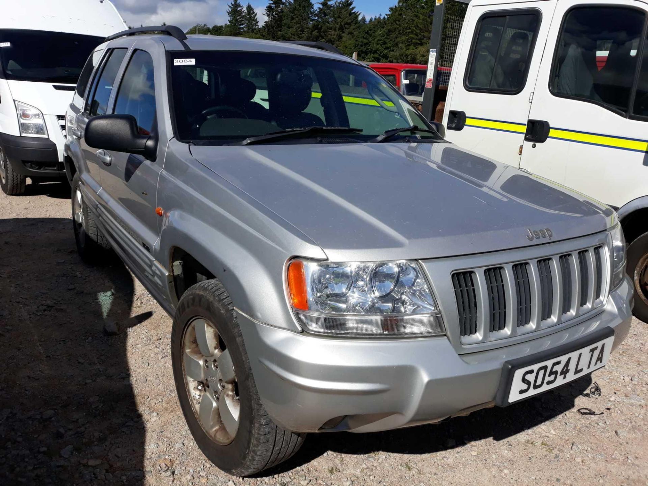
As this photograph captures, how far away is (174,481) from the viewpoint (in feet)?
7.83

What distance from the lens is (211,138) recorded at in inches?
111

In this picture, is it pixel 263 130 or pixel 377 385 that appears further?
pixel 263 130

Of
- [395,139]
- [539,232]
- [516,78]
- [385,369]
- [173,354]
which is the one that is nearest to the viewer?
[385,369]

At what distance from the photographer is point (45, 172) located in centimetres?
666

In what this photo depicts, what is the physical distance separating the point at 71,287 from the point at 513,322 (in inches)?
135

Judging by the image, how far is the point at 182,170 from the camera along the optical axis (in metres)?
2.59

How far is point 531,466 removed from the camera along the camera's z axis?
8.46ft

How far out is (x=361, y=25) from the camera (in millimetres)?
79625

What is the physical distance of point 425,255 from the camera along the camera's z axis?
6.28 feet

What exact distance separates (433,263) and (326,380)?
1.70 ft

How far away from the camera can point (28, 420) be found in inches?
107

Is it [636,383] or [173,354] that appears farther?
[636,383]

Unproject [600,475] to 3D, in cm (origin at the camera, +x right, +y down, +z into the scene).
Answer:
(123, 103, 255)

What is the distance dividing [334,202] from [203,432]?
1.15 metres

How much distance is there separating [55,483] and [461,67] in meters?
4.50

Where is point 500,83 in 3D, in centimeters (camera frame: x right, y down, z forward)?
(148, -134, 483)

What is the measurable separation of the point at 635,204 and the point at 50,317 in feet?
13.3

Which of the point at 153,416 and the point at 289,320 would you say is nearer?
the point at 289,320

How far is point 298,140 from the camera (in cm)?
293

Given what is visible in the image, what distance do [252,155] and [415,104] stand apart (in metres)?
6.49

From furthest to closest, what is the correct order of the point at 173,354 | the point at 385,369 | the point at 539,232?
1. the point at 173,354
2. the point at 539,232
3. the point at 385,369

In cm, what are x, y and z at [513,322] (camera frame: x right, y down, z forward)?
(67, 28, 205)
